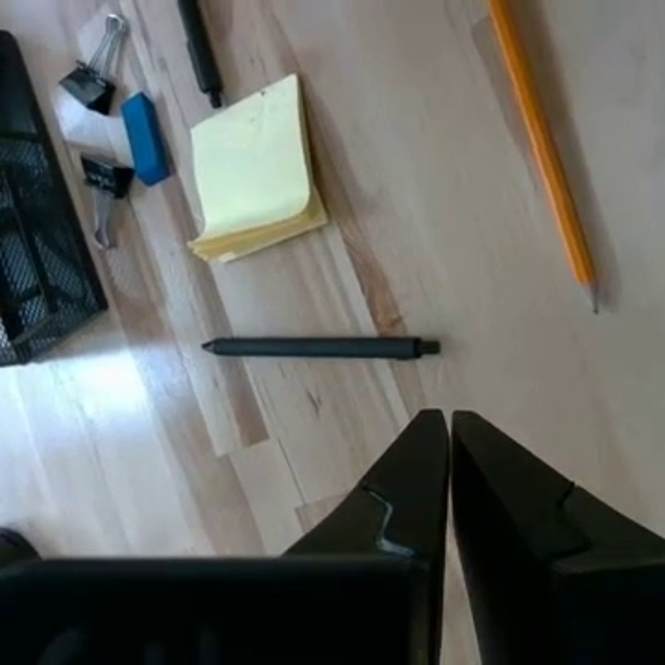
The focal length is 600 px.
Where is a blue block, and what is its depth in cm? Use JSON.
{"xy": [150, 163], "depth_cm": 34.0}
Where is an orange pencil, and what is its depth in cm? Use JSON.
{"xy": [549, 163], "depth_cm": 23.6}
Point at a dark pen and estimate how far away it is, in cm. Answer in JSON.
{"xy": [204, 63], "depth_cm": 31.6}
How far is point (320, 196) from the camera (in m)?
0.295
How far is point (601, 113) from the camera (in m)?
0.228
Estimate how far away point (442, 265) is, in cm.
26.6
